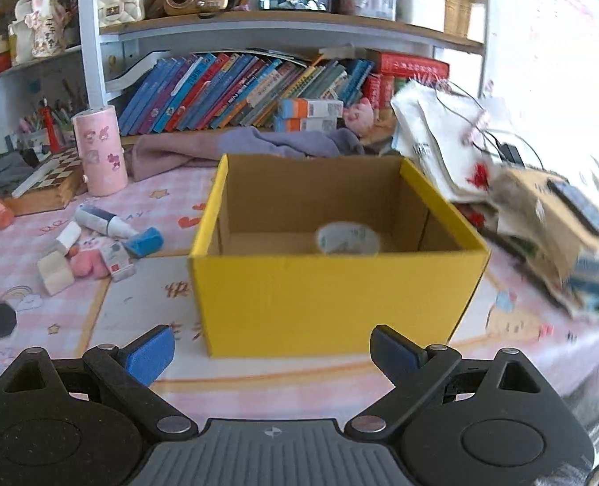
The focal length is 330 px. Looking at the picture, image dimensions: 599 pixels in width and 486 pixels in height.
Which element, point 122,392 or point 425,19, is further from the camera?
point 425,19

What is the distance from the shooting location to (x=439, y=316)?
0.920 ft

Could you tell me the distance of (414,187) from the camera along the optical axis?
383mm

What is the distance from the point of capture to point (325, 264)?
0.232 meters

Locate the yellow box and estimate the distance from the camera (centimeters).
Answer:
(335,300), 25.3 centimeters

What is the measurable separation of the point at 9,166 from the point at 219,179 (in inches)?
24.08

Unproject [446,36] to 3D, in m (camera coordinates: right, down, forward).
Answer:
(0.370, -0.500, 0.633)

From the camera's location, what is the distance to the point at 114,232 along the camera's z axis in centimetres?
41.1

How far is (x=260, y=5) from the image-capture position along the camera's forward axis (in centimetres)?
57.5

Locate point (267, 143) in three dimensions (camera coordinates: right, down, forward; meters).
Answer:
(-0.065, -0.210, 0.673)

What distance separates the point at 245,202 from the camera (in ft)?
1.414

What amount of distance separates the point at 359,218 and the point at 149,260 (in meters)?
0.291

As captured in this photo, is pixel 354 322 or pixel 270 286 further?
pixel 354 322

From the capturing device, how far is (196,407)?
24.2cm

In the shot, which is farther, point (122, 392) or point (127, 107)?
point (127, 107)

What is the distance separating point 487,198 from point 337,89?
1.477 ft

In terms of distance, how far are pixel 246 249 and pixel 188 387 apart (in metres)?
0.211

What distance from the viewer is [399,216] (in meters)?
0.441
